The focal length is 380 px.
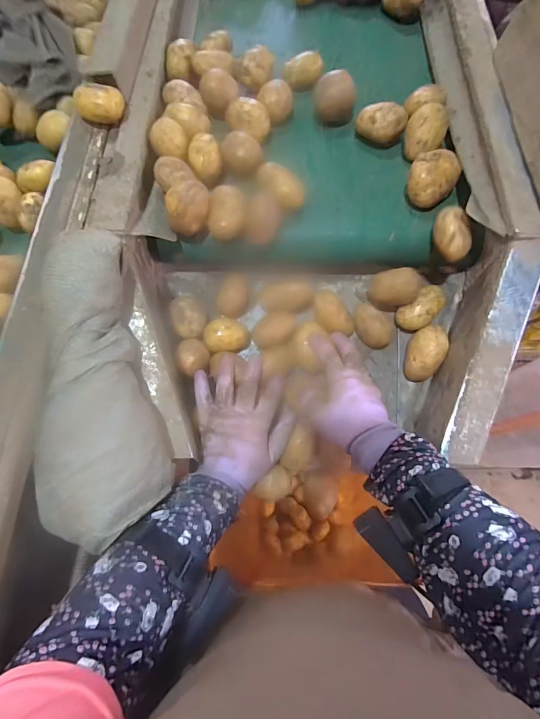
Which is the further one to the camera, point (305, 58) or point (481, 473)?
point (481, 473)

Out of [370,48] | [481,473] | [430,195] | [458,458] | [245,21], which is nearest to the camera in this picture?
[458,458]

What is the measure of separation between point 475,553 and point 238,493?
225 mm

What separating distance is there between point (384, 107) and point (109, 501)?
54.8 centimetres

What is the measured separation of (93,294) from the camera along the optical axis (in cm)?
34.2

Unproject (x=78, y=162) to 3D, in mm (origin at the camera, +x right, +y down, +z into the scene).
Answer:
(-222, -230, 439)

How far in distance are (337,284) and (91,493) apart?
38.7 centimetres

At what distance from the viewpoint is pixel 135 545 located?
324mm

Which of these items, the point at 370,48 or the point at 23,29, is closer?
the point at 23,29

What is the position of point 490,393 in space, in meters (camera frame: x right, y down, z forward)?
(0.228, 0.035, 0.389)

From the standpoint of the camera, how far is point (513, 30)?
1.517ft

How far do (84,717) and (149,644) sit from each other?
2.87 inches

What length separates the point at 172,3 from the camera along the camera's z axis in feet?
1.88

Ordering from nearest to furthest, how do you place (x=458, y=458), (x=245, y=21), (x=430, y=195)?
(x=458, y=458) → (x=430, y=195) → (x=245, y=21)

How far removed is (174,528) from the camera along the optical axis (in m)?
0.34

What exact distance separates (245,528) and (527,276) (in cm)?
70.7

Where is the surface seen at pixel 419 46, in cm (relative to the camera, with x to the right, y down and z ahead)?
(22.7, -47.5, 57.2)

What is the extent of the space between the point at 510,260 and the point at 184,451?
0.40 m

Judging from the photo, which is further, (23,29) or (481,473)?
(481,473)

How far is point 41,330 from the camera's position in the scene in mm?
349

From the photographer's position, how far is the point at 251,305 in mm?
509

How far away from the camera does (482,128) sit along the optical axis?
477mm

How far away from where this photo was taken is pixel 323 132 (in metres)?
0.52
